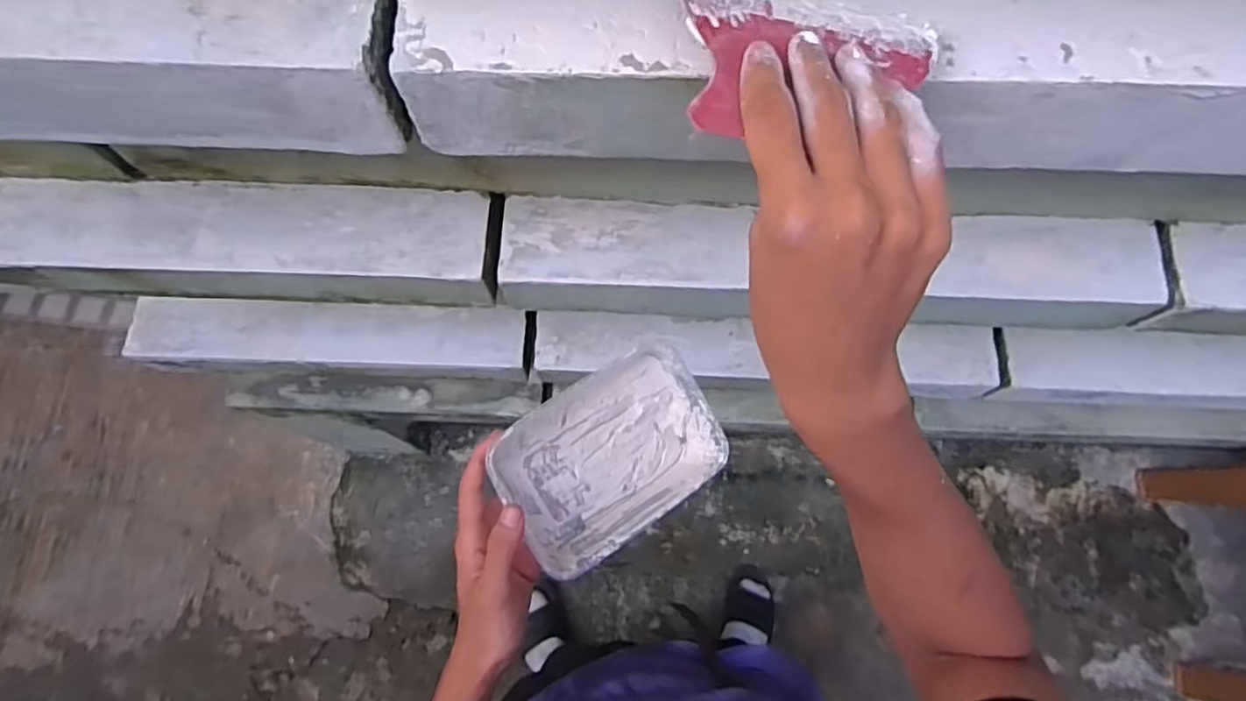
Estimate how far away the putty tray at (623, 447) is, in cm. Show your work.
Endpoints: (499, 499), (693, 378)
Actual span ~ 17.6 cm
Span in the image = sqrt((693 - 499)**2 + (499 - 378)**2) = 229 px
Focal length ~ 660 px
Distance from the camera = focal length * actual span / span in the image = 660 * 17.6 / 229 = 50.7 cm
